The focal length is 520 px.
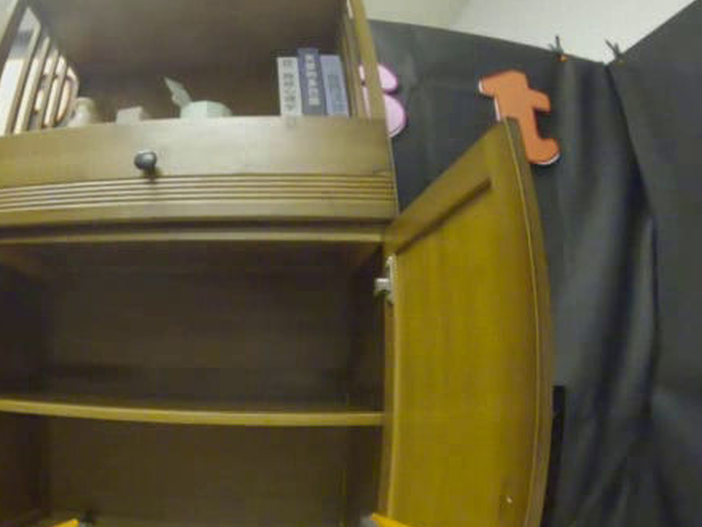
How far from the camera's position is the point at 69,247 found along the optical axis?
0.561 meters

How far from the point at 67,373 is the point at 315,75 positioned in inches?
30.33

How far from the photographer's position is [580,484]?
946 millimetres

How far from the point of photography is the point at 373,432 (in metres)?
0.649

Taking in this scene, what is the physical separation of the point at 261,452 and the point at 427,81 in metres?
1.012

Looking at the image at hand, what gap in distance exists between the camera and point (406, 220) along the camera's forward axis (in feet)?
1.715

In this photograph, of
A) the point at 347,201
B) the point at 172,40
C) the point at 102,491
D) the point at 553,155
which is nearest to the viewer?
the point at 347,201

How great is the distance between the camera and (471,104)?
118.1 cm

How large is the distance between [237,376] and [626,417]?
86.5 cm

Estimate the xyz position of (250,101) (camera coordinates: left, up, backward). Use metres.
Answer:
(0.200, 0.405, -1.045)

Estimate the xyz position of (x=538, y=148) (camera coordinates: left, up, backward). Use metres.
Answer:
(-0.475, 0.322, -1.178)

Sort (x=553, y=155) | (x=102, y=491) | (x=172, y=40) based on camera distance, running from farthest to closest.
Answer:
(x=553, y=155)
(x=172, y=40)
(x=102, y=491)

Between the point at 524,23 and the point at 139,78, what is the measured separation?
164.4 centimetres

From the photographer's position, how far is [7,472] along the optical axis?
1.847 ft

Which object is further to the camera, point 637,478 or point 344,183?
point 637,478

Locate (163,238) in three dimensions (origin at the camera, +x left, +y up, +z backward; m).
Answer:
(0.212, 0.036, -0.550)

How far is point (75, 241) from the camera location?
1.735 ft

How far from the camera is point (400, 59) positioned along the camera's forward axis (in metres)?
1.192

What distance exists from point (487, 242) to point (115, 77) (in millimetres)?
1040

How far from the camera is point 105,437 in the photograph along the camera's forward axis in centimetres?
76.1

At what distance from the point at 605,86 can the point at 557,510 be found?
1.259 m

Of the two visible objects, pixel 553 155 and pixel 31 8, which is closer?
pixel 31 8
